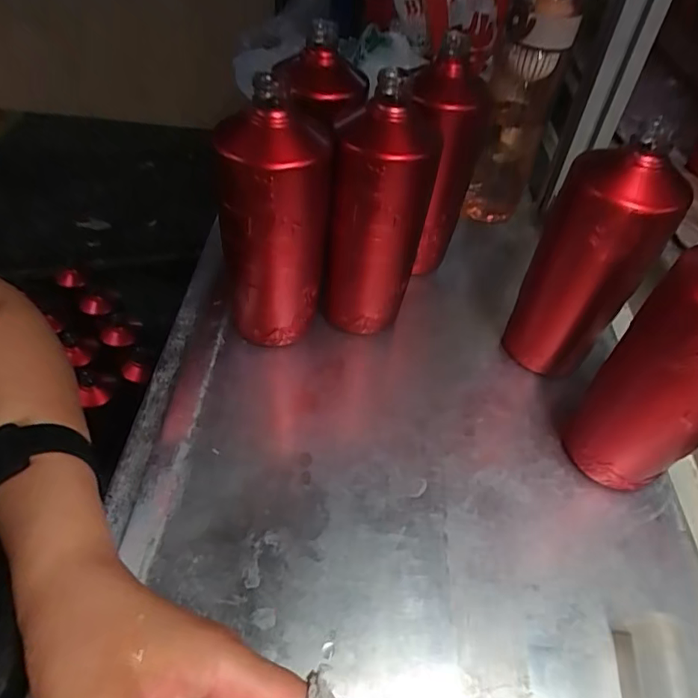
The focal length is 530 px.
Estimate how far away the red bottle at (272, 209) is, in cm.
42.7
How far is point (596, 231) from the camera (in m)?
0.394
